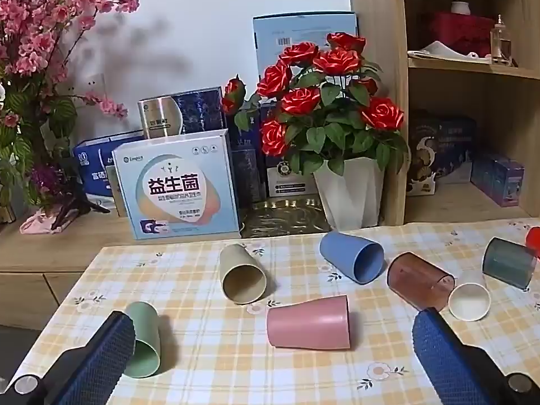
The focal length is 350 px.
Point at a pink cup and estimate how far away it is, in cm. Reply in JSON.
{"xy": [312, 324], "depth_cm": 41.7}
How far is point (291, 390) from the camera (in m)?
0.386
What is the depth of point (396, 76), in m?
0.597
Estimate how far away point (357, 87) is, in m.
0.547
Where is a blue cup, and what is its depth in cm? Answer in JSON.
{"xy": [365, 264], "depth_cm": 58.8}
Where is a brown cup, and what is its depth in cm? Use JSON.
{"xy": [415, 279], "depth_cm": 48.0}
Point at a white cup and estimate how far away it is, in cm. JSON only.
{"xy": [471, 299], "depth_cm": 44.7}
